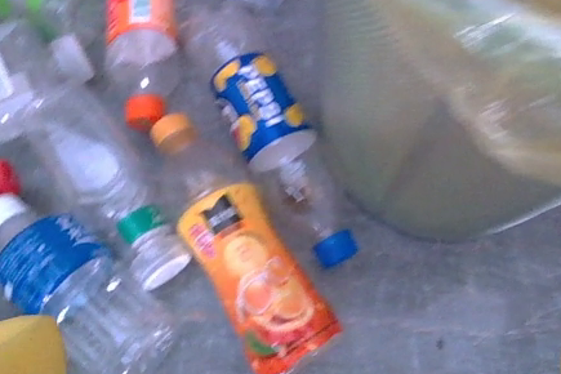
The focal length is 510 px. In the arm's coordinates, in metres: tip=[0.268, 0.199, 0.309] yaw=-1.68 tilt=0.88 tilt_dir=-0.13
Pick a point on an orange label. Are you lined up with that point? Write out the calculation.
Orange label: pixel (283, 320)
Going straight down, the gripper lands at: (300, 368)
Offset right in the image ≈ -0.011 m
Offset up in the image ≈ 0.027 m
Image right, in the arm's axes = (cos(yaw), sin(yaw)) = (cos(-1.68), sin(-1.68)) = (-0.109, -0.994)
Image up, in the arm's axes = (-sin(yaw), cos(yaw)) = (0.994, -0.109)
Move = offset right · image right + offset up · image up = -0.011 · (-0.109, -0.994) + 0.027 · (0.994, -0.109) = (0.028, 0.008) m
Target = tip + move = (0.268, 0.199) + (0.028, 0.008) = (0.296, 0.207) m
Length of the move = √(0.028² + 0.008²) = 0.029 m
Lined up (within 0.02 m)? 0.029 ≥ 0.02, so no
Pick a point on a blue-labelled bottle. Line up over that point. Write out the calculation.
Blue-labelled bottle: pixel (276, 139)
Going straight down, the gripper lands at: (300, 368)
Offset right in the image ≈ -0.019 m
Offset up in the image ≈ 0.154 m
Image right, in the arm's axes = (cos(yaw), sin(yaw)) = (cos(-1.68), sin(-1.68)) = (-0.109, -0.994)
Image up, in the arm's axes = (-sin(yaw), cos(yaw)) = (0.994, -0.109)
Move = offset right · image right + offset up · image up = -0.019 · (-0.109, -0.994) + 0.154 · (0.994, -0.109) = (0.155, 0.002) m
Target = tip + move = (0.268, 0.199) + (0.155, 0.002) = (0.423, 0.201) m
Length of the move = √(0.155² + 0.002²) = 0.155 m
Lined up before the move (within 0.02 m)? 0.155 ≥ 0.02, so no
